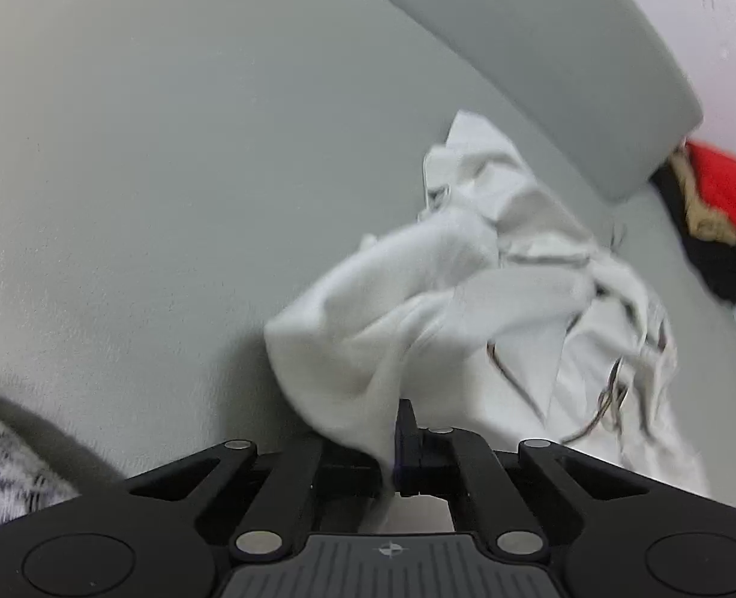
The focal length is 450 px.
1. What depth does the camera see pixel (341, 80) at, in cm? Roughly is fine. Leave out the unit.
28
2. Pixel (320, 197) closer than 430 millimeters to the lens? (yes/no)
Yes.
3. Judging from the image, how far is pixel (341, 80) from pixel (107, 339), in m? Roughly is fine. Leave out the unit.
0.23
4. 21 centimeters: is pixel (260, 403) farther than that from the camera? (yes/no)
No.
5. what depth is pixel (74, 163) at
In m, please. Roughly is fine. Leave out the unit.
0.14
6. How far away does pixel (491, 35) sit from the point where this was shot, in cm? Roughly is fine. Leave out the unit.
51
